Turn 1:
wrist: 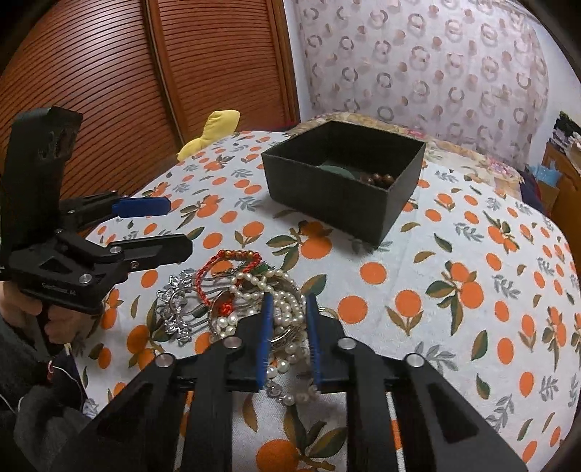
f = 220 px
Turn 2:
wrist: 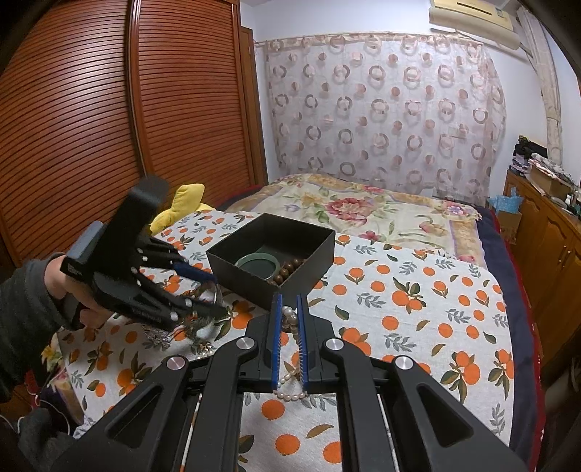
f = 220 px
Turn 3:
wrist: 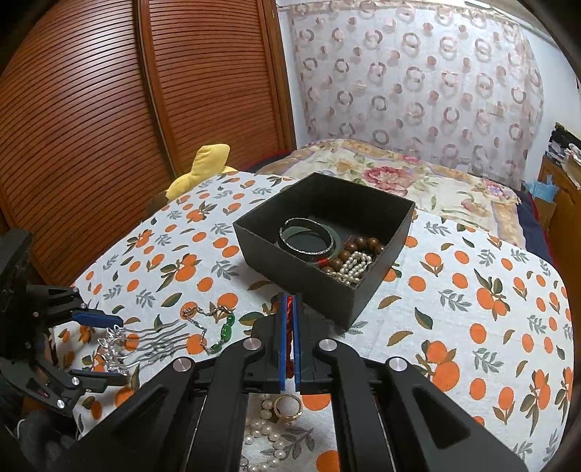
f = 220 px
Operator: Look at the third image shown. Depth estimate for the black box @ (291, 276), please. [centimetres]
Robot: 18.1
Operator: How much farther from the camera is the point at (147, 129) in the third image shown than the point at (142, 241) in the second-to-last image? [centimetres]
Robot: 43.0
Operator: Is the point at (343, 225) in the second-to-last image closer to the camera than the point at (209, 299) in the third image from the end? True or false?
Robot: False
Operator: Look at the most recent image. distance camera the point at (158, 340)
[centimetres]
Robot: 17.6
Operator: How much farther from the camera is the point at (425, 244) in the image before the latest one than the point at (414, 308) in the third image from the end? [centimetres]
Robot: 68.2
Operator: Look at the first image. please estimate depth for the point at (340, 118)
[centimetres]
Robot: 117.4
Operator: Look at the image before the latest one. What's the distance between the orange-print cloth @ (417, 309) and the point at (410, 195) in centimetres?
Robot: 122.1
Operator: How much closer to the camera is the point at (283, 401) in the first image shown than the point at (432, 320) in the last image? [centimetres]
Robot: 5.2
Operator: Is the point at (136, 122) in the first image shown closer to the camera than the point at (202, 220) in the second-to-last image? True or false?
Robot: False
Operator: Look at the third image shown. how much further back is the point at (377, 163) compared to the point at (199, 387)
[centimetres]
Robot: 104.2
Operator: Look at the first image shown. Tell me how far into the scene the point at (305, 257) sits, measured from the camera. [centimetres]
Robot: 18.3
